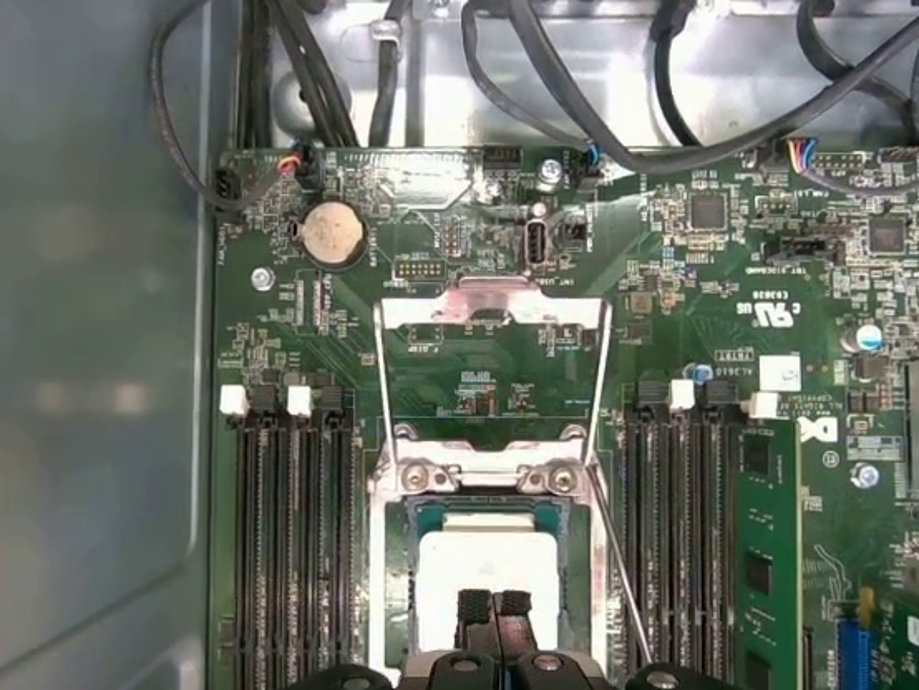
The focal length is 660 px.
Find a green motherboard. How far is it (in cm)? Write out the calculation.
Position in the image: (735, 314)
Endpoints: (214, 431), (907, 438)
Size in the image = sqrt((907 - 214)^2 + (438 - 431)^2) = 693 px
Actual size ≈ 22.3 cm
Depth = focal length * actual size / size in the image = 660 * 22.3 / 693 = 21.2 cm
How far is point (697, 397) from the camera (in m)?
0.201
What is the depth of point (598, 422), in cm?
21.2
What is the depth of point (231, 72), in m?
0.230
